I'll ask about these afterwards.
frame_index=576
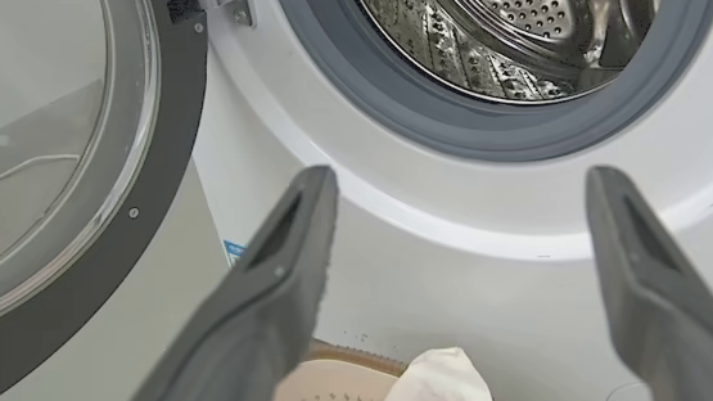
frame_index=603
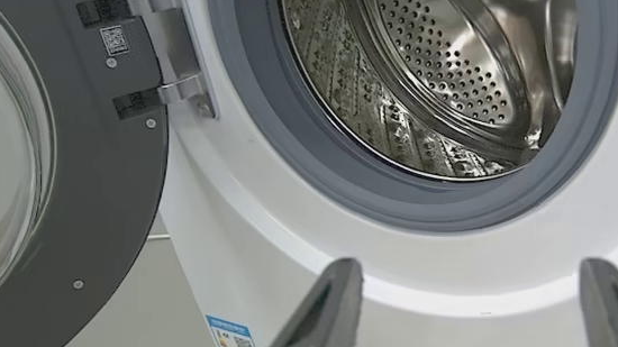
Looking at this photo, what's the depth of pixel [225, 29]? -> 53 cm
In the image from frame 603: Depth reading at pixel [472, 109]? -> 82 cm
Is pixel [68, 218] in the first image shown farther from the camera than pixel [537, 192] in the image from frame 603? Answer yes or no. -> yes
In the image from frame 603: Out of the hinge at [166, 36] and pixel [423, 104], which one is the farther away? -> pixel [423, 104]
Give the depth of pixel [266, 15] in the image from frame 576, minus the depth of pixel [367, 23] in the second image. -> -33 cm
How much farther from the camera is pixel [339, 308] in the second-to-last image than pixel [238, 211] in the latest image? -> 9 cm
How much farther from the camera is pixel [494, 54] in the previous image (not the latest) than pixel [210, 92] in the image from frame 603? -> 24 cm
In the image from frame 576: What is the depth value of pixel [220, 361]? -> 8 cm
